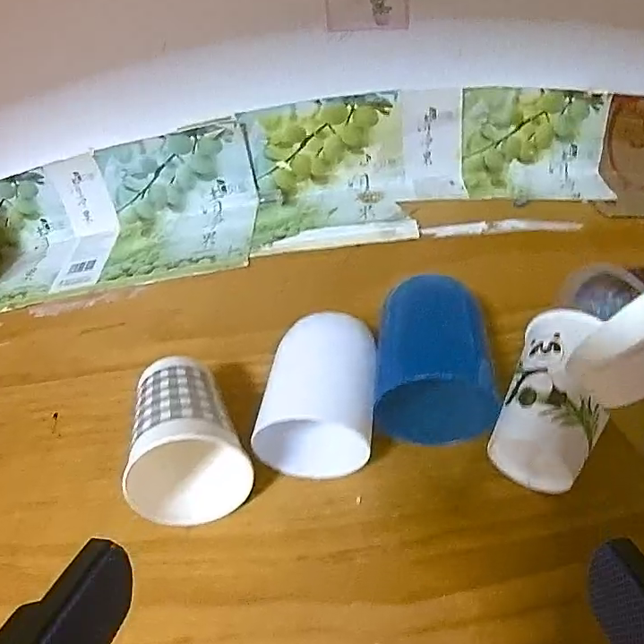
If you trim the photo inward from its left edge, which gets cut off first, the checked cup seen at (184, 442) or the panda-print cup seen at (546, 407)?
The checked cup.
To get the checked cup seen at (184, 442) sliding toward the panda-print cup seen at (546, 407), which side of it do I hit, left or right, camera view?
Left.
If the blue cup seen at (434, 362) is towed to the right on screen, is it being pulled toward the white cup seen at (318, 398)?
No.
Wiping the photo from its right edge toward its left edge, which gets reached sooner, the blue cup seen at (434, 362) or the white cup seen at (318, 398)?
The blue cup.
